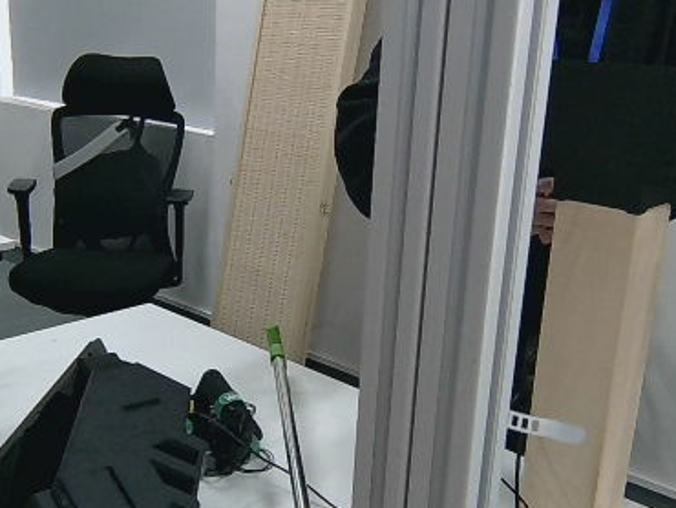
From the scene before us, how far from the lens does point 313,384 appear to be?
1.382 meters

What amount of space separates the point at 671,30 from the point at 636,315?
0.528 meters

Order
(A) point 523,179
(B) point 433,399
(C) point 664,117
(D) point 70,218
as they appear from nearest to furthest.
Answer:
(A) point 523,179
(B) point 433,399
(C) point 664,117
(D) point 70,218

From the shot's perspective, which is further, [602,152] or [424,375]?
[602,152]

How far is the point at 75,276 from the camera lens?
287.0cm

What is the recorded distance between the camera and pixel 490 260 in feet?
1.083

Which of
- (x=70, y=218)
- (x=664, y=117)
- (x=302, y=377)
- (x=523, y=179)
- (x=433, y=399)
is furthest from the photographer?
(x=70, y=218)

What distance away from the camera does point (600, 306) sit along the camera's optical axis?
37.44 inches

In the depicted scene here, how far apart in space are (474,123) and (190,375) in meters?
1.123

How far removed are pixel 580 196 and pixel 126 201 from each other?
8.242 ft

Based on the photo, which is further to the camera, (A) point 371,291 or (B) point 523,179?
(A) point 371,291

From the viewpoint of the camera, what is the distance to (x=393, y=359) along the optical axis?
0.367 metres

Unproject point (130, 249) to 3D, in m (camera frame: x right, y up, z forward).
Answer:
(-0.798, 0.018, 3.213)

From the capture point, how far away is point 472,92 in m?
0.327

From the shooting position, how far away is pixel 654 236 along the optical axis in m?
0.957

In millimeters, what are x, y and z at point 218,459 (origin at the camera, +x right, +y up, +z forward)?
(-156, -269, 1092)

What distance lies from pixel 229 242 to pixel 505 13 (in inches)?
104.13

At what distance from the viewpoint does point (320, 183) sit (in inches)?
106.48

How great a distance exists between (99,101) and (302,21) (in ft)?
3.074

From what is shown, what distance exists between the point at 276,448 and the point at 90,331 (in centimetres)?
56.4

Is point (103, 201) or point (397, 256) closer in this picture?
point (397, 256)

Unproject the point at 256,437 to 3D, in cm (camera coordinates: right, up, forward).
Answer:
(-10.9, -24.6, 112.1)

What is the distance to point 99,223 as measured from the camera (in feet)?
10.487
